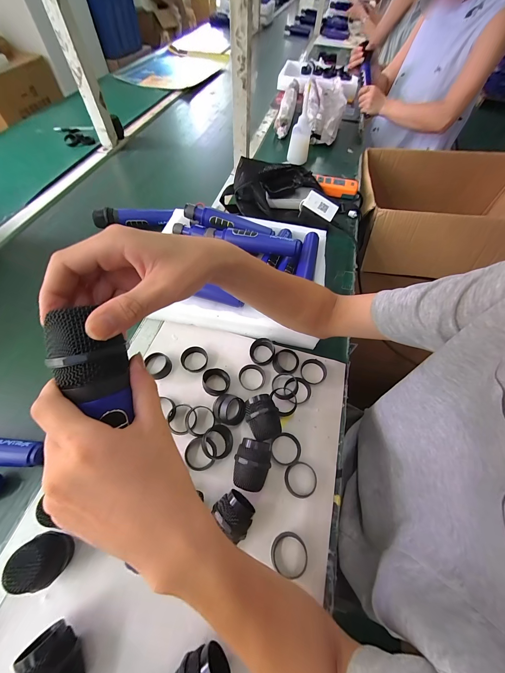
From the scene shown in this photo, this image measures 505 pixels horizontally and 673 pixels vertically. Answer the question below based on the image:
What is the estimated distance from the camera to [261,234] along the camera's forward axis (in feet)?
1.551

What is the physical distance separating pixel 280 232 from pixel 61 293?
0.476 m

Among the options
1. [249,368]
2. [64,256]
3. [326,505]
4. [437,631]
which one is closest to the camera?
[64,256]

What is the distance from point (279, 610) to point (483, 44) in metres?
1.404

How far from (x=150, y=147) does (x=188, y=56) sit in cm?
122.4

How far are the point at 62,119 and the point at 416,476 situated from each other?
1.473m

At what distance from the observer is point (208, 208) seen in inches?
19.84

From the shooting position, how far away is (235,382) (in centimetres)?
41.2

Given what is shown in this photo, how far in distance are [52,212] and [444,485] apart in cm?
103.2

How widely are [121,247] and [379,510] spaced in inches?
19.70

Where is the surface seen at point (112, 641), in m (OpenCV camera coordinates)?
(-0.149, 0.326, 0.262)

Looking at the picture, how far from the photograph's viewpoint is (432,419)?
32.0 cm

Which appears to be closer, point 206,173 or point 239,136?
point 239,136

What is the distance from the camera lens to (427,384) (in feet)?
0.974

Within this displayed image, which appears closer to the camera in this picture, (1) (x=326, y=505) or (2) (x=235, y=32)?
(1) (x=326, y=505)

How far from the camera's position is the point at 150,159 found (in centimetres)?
86.7

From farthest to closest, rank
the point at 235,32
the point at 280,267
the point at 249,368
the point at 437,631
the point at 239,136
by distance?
the point at 239,136
the point at 235,32
the point at 280,267
the point at 249,368
the point at 437,631

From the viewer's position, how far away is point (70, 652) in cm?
23.7

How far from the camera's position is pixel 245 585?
0.552 ft

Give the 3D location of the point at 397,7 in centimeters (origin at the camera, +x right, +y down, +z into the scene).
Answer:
(96.3, -219.4, 163.3)

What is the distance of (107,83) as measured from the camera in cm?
124.3

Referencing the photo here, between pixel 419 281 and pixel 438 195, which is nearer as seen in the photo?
pixel 419 281

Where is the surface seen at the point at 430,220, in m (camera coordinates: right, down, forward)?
(0.485, -0.317, 0.669)
